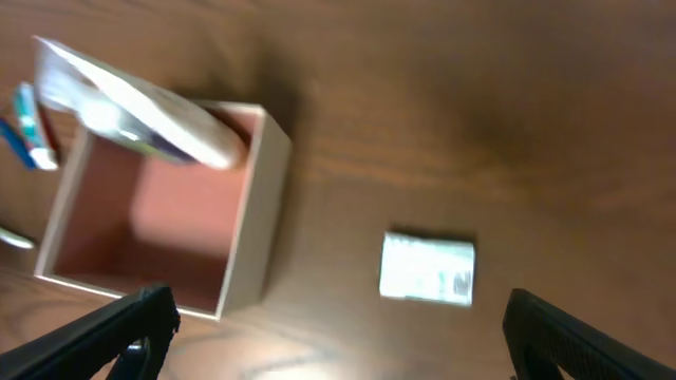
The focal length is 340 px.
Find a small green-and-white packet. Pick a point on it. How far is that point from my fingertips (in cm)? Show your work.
Where the fingertips would meet: at (334, 314), depth ≈ 9.5 cm
Small green-and-white packet: at (427, 268), depth ≈ 32.7 cm
Forward = object depth - fingertip depth = 32.7 - 9.5 = 23.2 cm
Right of the fingertips ≈ 8.8 cm
Down from the fingertips ≈ 4.2 cm
Distance = sqrt(forward^2 + right^2 + down^2) = sqrt(23.2^2 + 8.8^2 + 4.2^2) = 25.2 cm
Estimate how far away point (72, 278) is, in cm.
32.9
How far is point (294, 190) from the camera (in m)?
0.393
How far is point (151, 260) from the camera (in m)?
0.401
